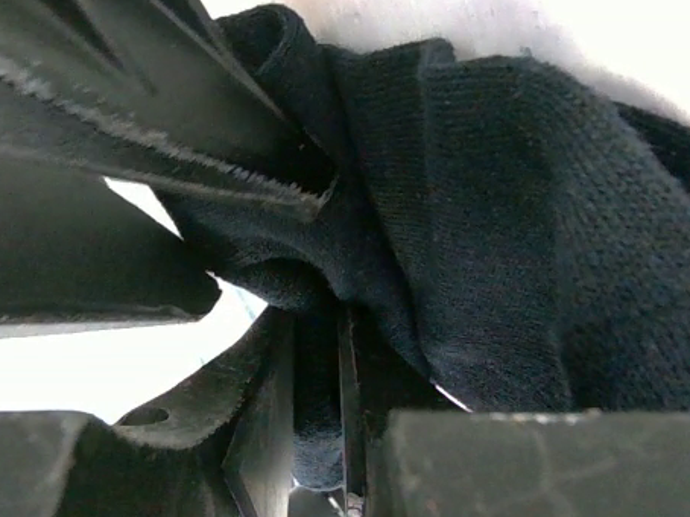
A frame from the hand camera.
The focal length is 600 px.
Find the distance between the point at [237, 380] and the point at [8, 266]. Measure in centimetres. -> 4.2 centimetres
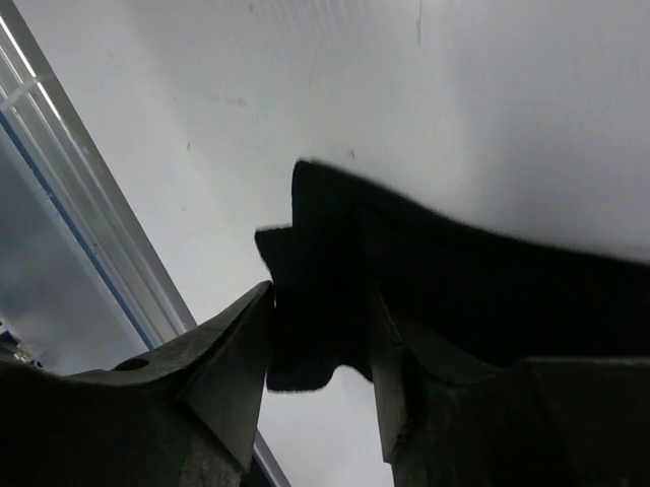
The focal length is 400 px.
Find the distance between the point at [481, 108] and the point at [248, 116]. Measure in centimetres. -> 8.4 centimetres
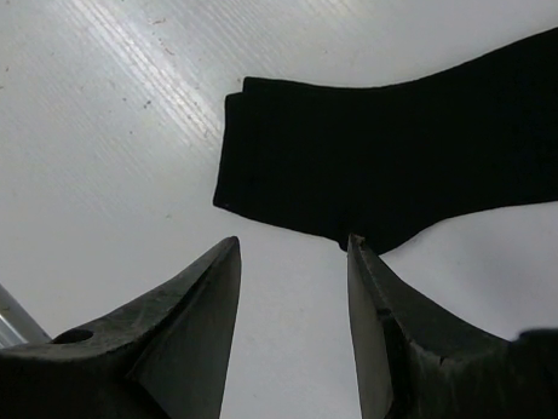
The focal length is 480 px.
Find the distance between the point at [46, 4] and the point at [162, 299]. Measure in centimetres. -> 29.3 centimetres
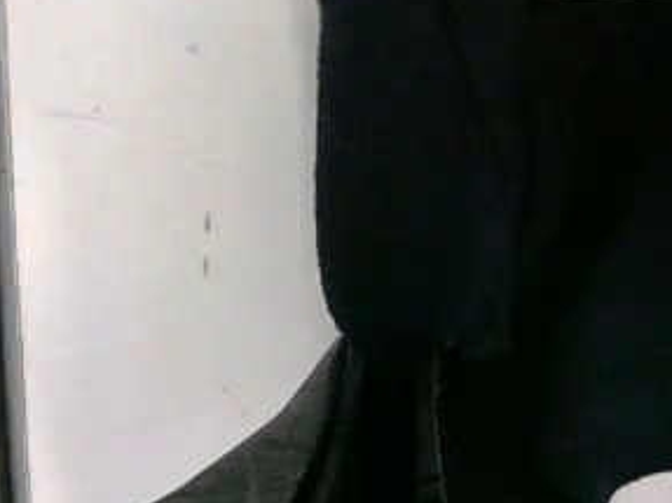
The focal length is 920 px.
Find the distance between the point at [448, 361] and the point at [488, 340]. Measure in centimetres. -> 1.1 centimetres
